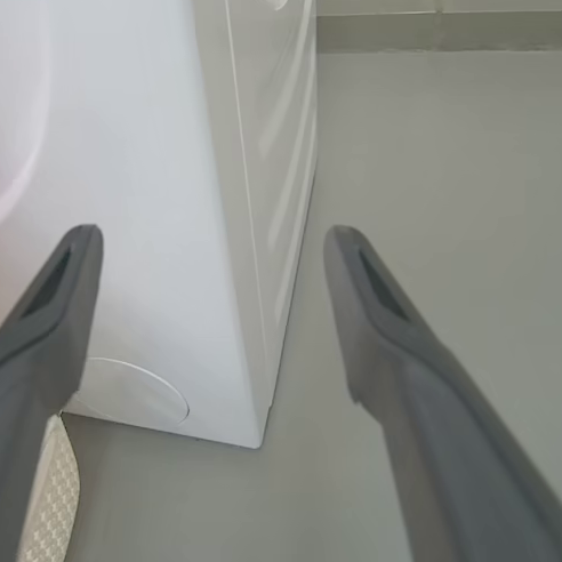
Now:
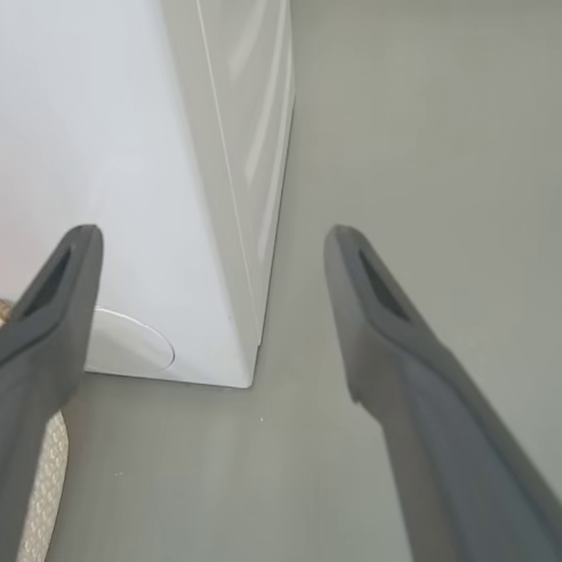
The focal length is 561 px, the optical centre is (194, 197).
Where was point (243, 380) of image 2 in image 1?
[254, 441]
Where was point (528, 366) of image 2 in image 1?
[533, 445]
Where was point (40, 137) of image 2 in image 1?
[86, 204]
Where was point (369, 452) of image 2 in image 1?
[373, 521]
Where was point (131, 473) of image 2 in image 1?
[140, 523]
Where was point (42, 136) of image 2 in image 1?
[88, 203]
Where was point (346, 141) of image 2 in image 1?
[365, 207]
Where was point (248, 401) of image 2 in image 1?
[257, 458]
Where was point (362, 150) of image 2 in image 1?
[380, 217]
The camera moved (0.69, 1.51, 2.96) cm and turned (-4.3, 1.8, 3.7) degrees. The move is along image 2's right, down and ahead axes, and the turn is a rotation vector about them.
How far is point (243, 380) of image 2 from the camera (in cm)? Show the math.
In image 1: (254, 441)
Lens distortion: small
Without the rotation = (254, 441) rotated by (4.3, -1.8, -3.7) degrees = (249, 388)
Disparity in y = 388 − 380 = 8 px, too small to triangulate
Estimated depth ≈ 45.0 cm
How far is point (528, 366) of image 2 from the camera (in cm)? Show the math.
In image 1: (533, 445)
Lens distortion: too large to triangulate
Estimated depth ≈ 45.1 cm
